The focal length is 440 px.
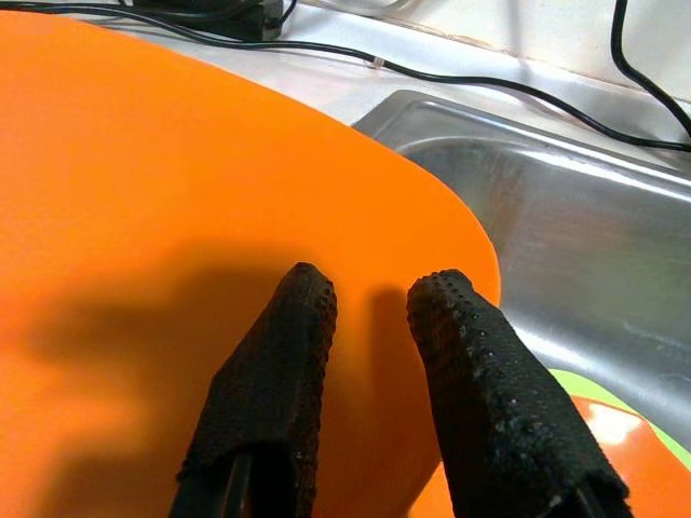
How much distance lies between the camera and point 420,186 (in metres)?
0.157

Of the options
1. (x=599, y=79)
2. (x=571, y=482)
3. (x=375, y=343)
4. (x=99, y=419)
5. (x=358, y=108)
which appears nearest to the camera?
(x=571, y=482)

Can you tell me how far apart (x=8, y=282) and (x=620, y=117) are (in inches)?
16.50

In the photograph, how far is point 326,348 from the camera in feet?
0.273

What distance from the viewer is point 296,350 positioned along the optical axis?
70mm

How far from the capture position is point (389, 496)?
0.247 feet

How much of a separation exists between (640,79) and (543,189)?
3.87 inches

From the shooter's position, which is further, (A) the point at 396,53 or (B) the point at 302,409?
(A) the point at 396,53

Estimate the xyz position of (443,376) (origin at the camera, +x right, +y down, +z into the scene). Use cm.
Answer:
(1.8, 2.3, 7.9)

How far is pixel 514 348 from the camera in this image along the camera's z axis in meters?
0.070

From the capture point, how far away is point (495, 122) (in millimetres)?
320

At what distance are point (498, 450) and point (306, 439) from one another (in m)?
0.028

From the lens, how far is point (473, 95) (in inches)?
14.81

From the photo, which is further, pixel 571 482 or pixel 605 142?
pixel 605 142

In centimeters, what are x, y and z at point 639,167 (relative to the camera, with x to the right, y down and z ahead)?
(21.1, -6.1, 30.4)

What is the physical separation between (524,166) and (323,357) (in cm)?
27.8

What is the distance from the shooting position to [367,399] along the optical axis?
95 mm

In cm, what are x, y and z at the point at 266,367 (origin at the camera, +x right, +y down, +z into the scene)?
(-1.2, 1.8, 6.6)

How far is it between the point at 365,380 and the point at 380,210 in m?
0.065

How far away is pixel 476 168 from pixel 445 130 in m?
0.036

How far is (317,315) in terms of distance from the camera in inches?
3.25

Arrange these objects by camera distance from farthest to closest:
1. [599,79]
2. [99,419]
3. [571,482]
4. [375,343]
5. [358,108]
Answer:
[599,79] > [358,108] > [375,343] > [99,419] > [571,482]

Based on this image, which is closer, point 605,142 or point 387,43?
point 605,142
